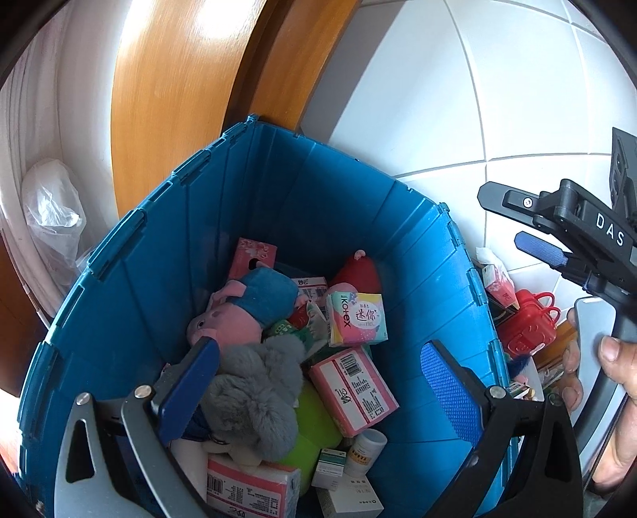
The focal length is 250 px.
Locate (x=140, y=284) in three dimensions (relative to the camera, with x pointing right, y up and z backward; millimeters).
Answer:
(-145, -12, -162)

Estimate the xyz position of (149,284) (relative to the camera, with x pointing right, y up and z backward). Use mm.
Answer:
(-147, -12, -177)

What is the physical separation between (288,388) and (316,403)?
0.10 meters

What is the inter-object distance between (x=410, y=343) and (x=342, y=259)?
0.812ft

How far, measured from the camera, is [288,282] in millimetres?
371

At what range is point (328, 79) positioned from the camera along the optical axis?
0.38m

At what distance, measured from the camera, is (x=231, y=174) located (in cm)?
31.2

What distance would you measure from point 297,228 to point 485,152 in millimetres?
480

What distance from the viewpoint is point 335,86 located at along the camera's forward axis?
0.39m

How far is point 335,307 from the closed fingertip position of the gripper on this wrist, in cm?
19.9

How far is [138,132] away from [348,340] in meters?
0.54

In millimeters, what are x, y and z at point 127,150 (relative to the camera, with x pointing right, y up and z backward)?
(-400, 254, -352)

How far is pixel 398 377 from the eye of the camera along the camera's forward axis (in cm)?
35.3

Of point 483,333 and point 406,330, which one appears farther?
point 406,330

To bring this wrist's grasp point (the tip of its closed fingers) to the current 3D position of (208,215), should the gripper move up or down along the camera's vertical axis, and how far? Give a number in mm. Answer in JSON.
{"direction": "up", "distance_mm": 103}

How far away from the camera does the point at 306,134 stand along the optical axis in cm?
47.1

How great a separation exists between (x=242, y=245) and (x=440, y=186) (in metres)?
0.48

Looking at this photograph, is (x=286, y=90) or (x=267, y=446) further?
(x=286, y=90)

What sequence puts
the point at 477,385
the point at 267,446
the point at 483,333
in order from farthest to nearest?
the point at 483,333, the point at 267,446, the point at 477,385

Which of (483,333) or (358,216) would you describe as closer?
(483,333)

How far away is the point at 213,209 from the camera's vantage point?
11.53 inches

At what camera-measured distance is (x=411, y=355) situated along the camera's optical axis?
35.1 centimetres

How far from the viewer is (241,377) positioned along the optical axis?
8.89 inches

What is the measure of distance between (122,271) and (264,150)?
331 millimetres

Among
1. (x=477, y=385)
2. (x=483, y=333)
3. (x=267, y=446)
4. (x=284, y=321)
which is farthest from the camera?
(x=284, y=321)

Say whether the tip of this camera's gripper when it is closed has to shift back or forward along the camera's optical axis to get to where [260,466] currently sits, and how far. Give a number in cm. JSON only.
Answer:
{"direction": "forward", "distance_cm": 6.7}

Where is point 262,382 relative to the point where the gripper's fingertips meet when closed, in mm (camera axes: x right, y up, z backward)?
(-55, -77, -92)
